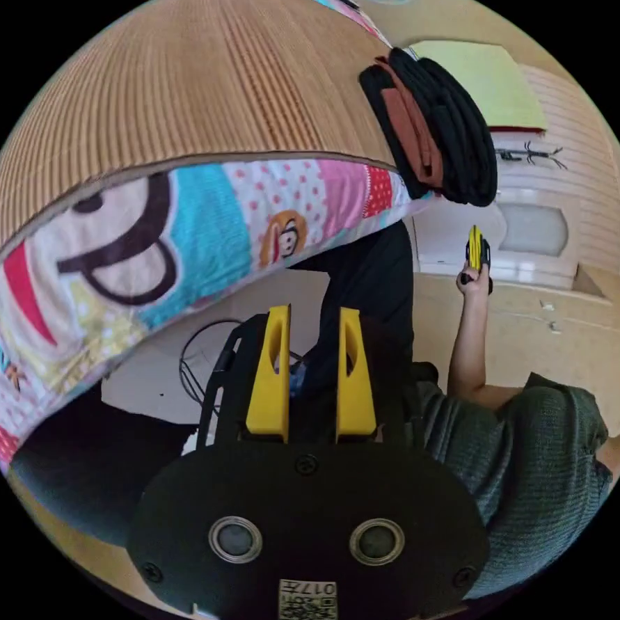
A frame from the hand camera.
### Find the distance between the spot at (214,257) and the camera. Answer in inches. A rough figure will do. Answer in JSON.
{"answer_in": 7}

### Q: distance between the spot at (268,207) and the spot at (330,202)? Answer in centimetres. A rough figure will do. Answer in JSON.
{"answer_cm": 10}

